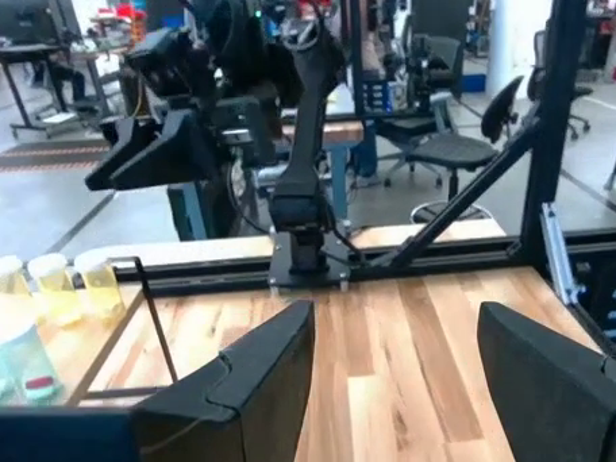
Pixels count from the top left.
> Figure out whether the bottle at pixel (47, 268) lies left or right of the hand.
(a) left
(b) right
a
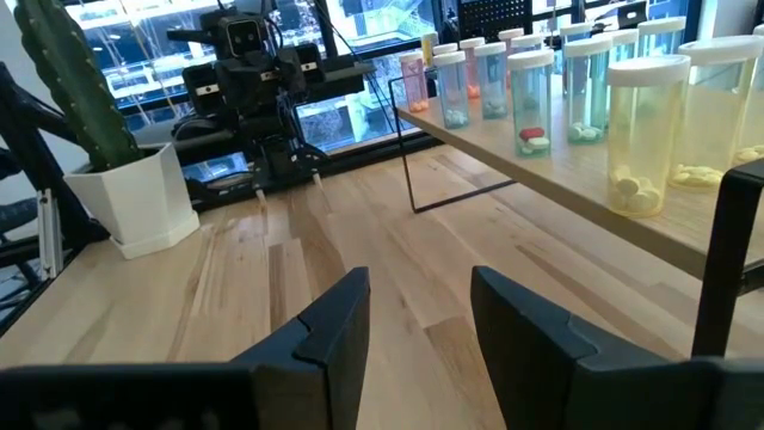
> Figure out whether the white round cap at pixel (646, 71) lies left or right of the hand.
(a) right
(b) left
a
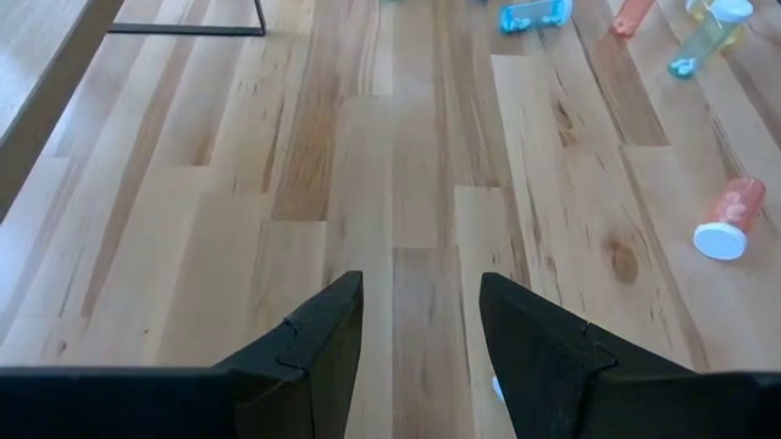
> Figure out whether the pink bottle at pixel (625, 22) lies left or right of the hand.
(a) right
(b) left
a
